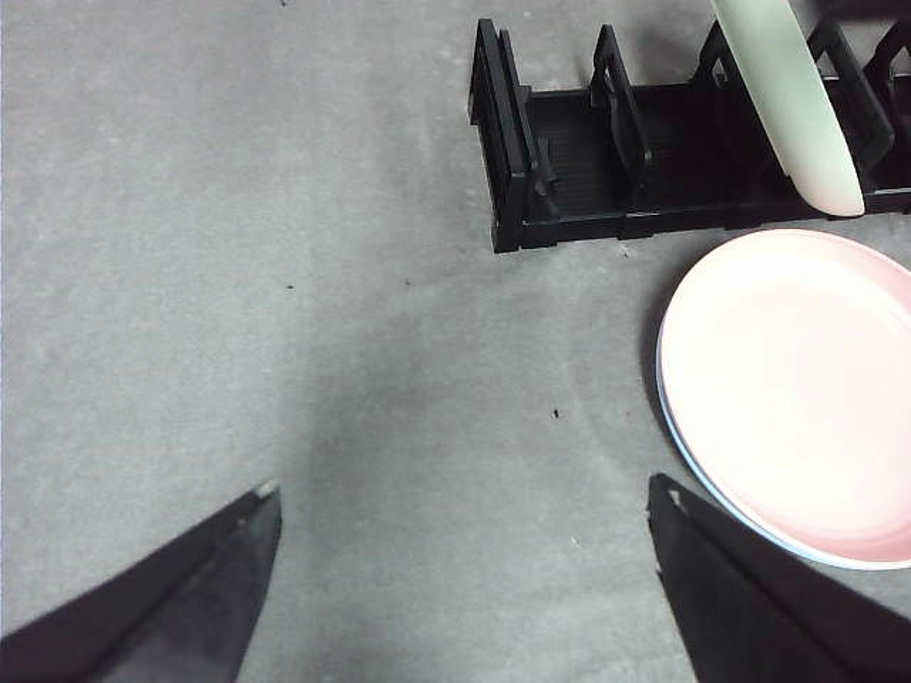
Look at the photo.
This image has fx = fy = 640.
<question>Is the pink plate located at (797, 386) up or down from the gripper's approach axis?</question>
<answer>down</answer>
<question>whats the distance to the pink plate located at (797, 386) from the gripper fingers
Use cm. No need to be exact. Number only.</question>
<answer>33</answer>
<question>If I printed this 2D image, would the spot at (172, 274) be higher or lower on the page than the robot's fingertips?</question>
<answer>higher</answer>
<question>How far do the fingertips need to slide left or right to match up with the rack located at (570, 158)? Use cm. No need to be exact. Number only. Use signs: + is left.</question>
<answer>-7</answer>
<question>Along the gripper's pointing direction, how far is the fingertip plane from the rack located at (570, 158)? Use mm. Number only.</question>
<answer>356</answer>
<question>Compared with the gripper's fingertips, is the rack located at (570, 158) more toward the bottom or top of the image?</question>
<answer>top</answer>
